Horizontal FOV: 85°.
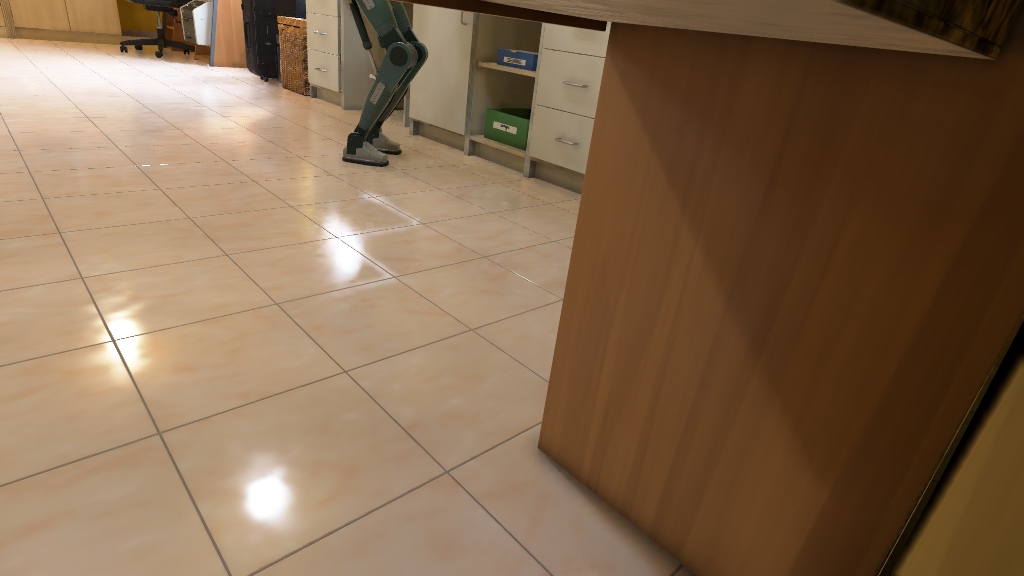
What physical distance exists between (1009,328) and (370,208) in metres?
1.721

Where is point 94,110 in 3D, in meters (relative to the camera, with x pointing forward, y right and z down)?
(2.759, -2.073, -0.881)

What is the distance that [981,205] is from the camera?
16.95 inches

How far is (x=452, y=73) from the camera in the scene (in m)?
2.742

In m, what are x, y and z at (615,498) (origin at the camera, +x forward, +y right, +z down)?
(0.789, 0.147, 0.299)

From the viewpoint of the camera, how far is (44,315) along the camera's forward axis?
3.525 ft

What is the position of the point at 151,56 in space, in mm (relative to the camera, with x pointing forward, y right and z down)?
(5064, -3286, -2110)

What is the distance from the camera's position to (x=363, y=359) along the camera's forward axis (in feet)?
3.498

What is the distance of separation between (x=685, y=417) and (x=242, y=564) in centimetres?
55.3

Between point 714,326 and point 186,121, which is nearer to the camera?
point 714,326

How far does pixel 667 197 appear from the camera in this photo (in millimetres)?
629

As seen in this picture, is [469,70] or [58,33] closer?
[469,70]

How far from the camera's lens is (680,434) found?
2.243ft

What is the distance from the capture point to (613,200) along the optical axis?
0.684 meters

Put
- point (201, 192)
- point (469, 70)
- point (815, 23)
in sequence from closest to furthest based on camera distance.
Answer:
point (815, 23) → point (201, 192) → point (469, 70)

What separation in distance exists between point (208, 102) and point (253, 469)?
126.82 inches

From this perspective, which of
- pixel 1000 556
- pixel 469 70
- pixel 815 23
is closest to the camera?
pixel 1000 556

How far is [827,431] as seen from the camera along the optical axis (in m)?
0.552

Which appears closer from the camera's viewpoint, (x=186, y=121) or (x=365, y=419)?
(x=365, y=419)

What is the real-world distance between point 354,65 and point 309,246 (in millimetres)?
2470

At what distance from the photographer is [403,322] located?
47.74 inches

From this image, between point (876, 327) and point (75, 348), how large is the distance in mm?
1213

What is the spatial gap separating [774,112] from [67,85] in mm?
4113
